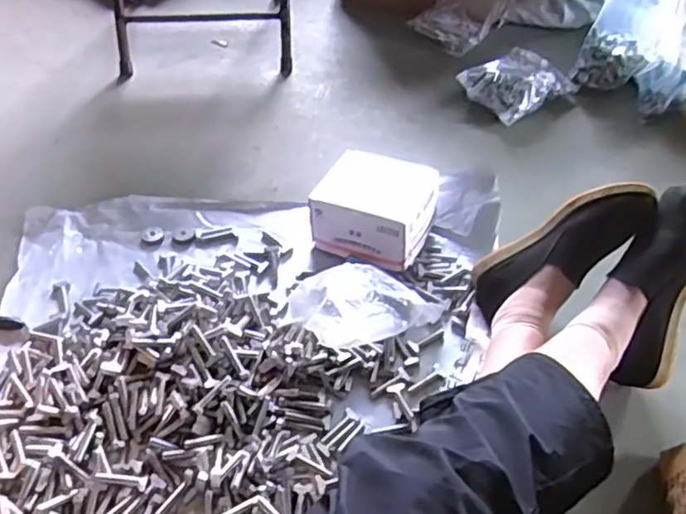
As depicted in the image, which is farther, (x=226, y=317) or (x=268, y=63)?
(x=268, y=63)

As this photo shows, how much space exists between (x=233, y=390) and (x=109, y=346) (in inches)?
6.60

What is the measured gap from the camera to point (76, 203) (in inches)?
38.56

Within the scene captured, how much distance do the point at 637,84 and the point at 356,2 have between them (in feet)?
2.067

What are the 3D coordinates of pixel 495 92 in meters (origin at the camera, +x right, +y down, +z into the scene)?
(0.276, -0.297, 1.125)

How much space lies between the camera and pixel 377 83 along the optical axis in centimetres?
122.5

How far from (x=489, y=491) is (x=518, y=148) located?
2.475 feet

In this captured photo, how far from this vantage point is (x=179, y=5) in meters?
1.390

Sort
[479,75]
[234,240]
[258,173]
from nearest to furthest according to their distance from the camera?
[234,240] → [258,173] → [479,75]

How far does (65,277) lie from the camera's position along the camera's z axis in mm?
861

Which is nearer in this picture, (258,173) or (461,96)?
(258,173)

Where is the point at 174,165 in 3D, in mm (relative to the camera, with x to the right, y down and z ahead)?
(-280, -152, 1036)

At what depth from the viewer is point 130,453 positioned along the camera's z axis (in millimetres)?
689

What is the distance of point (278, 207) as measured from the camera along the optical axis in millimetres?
970

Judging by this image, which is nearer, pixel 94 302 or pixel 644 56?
pixel 94 302

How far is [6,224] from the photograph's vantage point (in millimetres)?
945

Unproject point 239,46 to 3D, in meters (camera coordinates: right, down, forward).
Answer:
(-0.213, -0.434, 1.286)

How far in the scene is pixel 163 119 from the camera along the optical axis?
1122 millimetres

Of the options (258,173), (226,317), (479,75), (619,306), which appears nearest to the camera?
(619,306)

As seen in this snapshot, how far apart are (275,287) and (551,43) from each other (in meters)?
0.908

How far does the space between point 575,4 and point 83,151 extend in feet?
3.432

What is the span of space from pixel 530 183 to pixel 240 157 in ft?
1.583

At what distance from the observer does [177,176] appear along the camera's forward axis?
101.8cm
